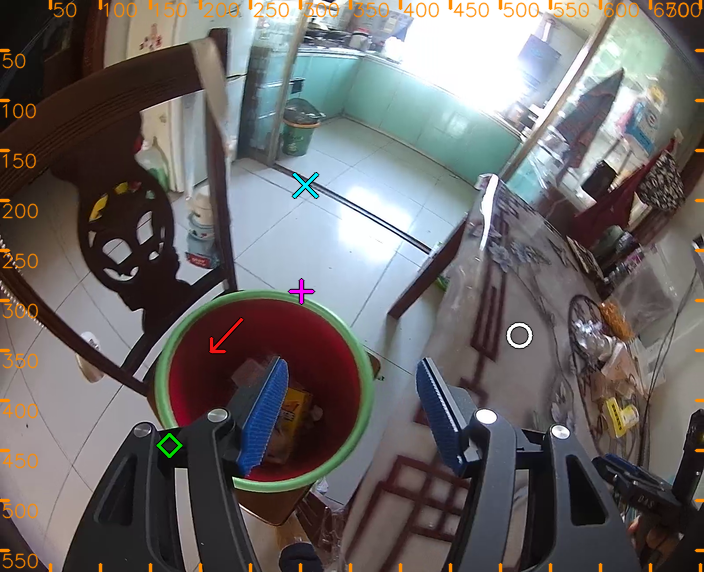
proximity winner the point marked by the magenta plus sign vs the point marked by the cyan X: the point marked by the magenta plus sign
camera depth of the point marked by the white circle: 1.1 feet
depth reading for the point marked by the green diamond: 0.2 feet
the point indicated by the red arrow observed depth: 1.1 feet
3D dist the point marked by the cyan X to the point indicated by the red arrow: 4.7 feet
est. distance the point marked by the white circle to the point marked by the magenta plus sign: 3.1 feet
